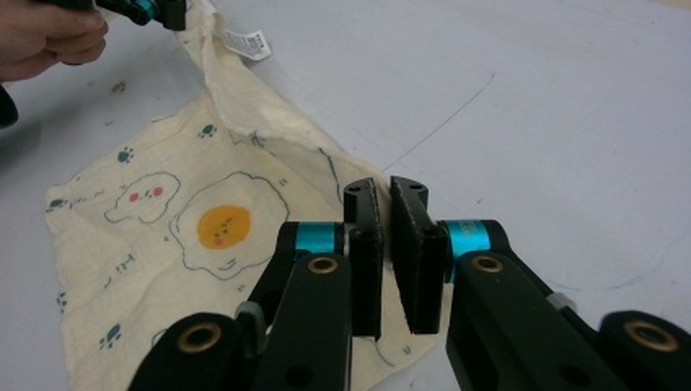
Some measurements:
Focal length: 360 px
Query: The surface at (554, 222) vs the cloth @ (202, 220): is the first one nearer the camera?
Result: Yes
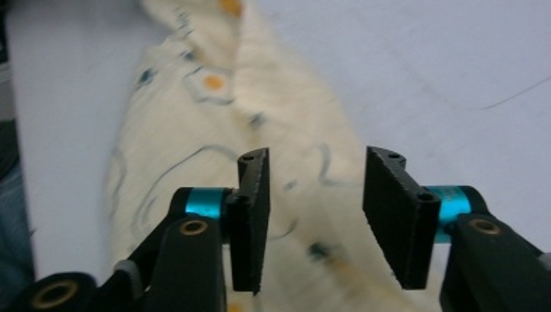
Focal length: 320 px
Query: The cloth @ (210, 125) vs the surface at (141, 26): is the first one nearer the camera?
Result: Yes
